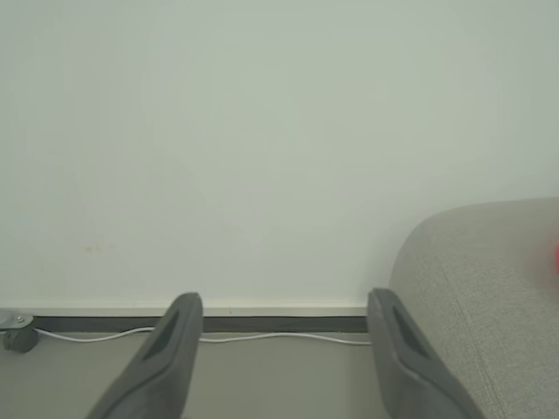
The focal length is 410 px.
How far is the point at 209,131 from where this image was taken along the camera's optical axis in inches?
27.76

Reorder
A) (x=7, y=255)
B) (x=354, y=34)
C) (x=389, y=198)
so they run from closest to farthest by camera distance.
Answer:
(x=354, y=34)
(x=389, y=198)
(x=7, y=255)

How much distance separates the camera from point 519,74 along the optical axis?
0.623 metres

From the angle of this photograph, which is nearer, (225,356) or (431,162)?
(431,162)

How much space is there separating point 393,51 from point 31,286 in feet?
2.799

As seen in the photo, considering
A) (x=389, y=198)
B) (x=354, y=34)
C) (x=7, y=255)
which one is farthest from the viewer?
(x=7, y=255)

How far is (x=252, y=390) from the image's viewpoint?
0.725 meters

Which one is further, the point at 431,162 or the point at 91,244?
the point at 91,244

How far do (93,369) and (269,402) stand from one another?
37.8 centimetres

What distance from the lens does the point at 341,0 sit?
1.998 feet

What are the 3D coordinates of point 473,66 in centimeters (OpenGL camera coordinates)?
(27.6, 20.5, -62.6)

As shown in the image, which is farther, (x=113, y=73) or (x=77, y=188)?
(x=77, y=188)

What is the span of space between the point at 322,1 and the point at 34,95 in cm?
48.4

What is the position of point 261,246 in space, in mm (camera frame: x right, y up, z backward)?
(-41, -70, -794)

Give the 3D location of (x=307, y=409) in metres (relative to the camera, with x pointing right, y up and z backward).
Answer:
(0.044, -0.344, -0.679)

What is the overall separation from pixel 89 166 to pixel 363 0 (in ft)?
1.708

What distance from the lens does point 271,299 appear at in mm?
849

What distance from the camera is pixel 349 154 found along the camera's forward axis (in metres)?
0.700

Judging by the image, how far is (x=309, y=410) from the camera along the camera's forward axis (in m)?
0.676

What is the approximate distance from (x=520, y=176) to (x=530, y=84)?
0.145 metres

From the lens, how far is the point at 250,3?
0.620 metres

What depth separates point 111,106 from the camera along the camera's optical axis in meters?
0.700

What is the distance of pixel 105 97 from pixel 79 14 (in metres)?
0.119
